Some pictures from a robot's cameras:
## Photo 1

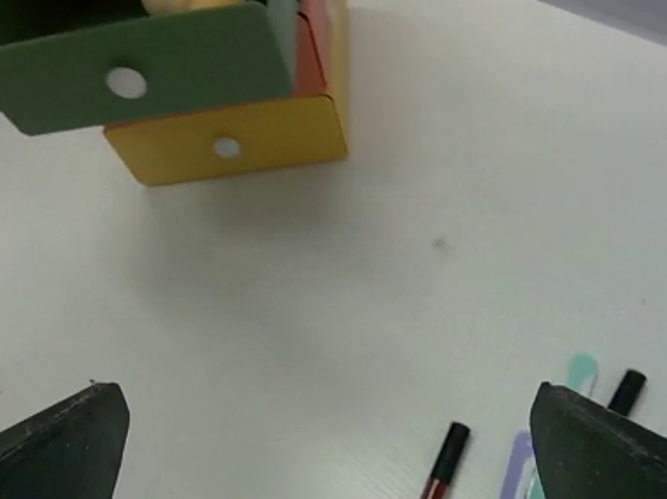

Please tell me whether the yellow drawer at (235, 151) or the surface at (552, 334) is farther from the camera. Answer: yellow drawer at (235, 151)
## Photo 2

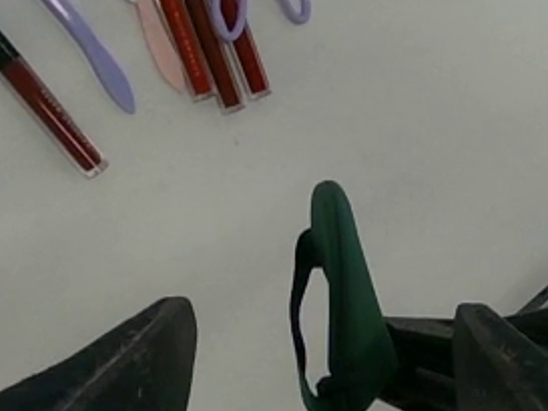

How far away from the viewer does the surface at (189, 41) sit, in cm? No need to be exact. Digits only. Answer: 42
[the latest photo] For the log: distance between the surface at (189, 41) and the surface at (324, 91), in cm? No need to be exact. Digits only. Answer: 10
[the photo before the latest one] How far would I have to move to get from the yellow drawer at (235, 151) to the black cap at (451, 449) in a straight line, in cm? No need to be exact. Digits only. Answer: 29
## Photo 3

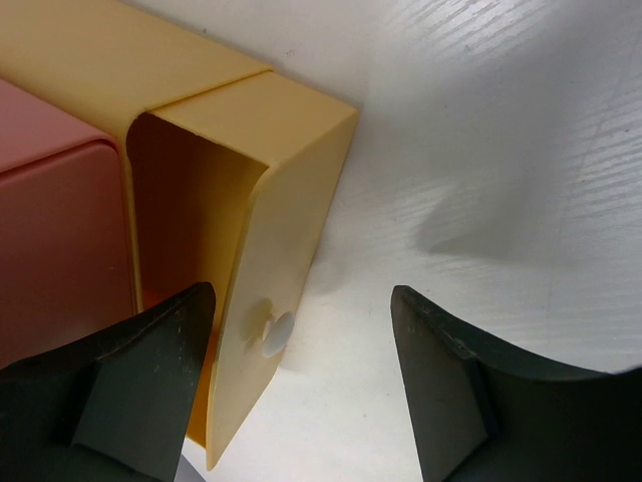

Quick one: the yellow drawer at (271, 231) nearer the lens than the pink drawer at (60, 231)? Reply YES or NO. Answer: NO
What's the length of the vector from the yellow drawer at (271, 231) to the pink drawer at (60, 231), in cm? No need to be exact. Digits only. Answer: 5
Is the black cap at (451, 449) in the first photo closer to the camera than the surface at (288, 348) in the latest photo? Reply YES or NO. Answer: NO
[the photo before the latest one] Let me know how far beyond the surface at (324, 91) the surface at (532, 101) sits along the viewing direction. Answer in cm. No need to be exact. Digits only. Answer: 13
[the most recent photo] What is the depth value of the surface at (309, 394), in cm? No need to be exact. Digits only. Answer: 26
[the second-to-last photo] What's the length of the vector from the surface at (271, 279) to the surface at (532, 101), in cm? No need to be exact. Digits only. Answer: 29
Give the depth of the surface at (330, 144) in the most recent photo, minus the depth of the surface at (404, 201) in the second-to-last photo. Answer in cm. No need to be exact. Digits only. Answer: -41
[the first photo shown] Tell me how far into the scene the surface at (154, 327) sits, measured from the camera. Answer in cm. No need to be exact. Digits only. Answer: 51
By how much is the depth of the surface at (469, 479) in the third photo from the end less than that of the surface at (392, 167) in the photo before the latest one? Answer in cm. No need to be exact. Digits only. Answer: 13
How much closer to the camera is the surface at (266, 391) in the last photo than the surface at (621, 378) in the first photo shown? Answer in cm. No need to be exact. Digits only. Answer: 14
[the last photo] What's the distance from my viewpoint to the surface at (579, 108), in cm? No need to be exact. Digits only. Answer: 11
